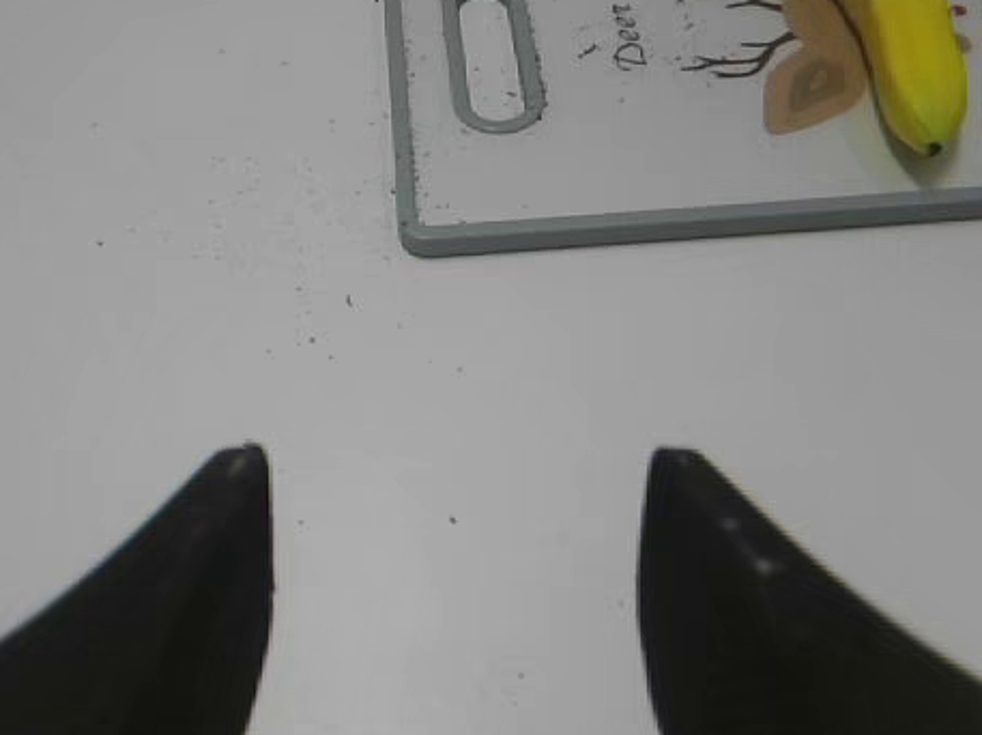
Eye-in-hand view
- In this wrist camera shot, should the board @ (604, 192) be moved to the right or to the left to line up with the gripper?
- left
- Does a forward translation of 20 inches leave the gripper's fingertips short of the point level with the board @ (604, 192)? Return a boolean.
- false
